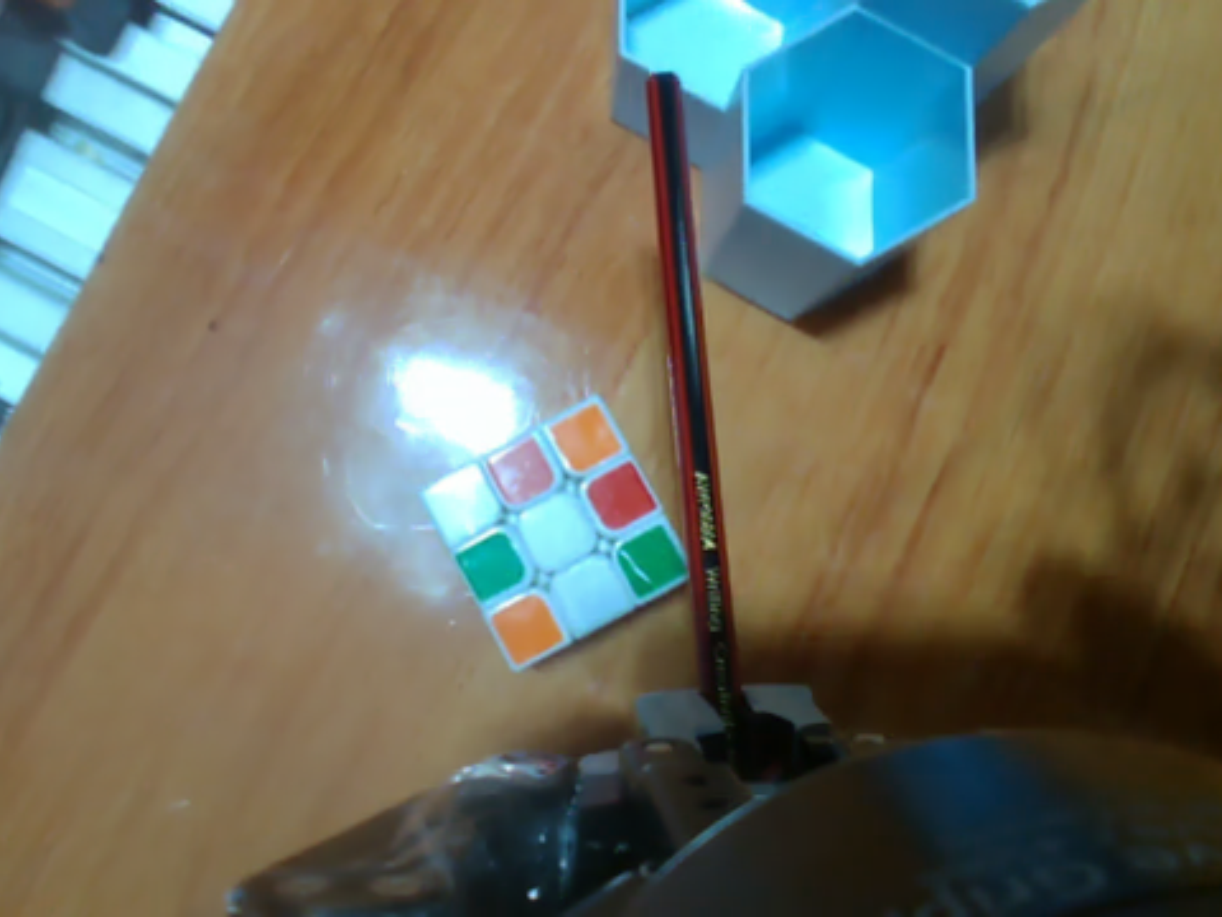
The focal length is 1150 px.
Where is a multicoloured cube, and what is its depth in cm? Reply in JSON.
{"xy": [558, 533], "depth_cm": 29.9}
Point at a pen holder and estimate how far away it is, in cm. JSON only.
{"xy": [856, 128], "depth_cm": 33.8}
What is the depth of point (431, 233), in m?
0.362
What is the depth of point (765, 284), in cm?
33.3
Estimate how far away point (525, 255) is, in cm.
36.1
